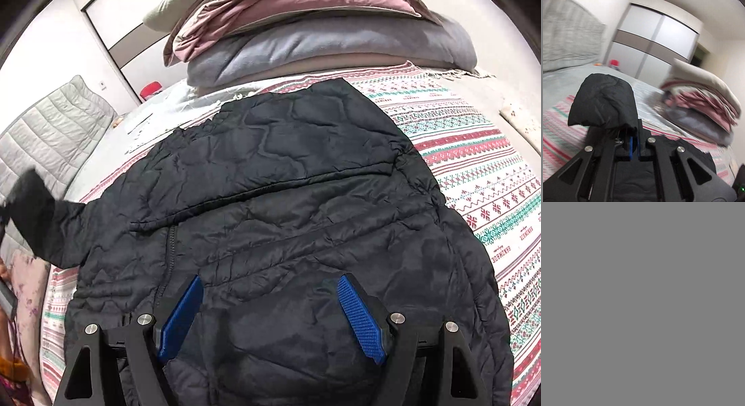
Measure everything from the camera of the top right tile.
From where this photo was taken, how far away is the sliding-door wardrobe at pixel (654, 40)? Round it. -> That's 69 in.
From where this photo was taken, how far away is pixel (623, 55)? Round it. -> That's 71 in.
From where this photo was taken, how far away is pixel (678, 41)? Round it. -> That's 69 in.
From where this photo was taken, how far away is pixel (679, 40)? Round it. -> That's 68 in.
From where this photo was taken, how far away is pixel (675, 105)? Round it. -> That's 23 in.
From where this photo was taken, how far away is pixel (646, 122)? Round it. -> That's 21 in.
